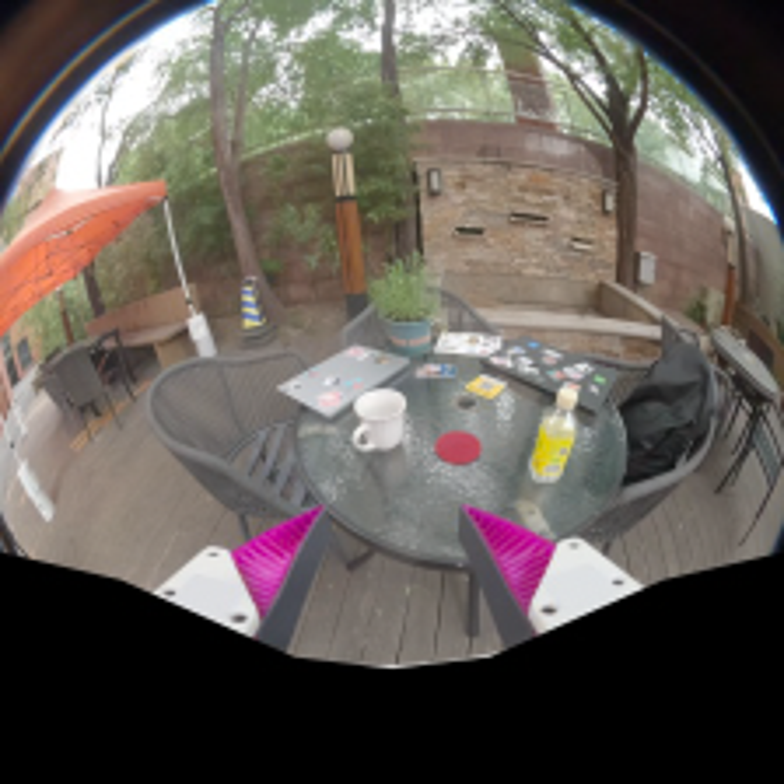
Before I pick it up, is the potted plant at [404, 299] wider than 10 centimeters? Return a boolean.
True
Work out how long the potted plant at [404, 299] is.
It measures roughly 28.5 centimeters.
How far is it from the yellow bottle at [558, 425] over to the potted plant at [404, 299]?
They're about 56.3 centimeters apart.
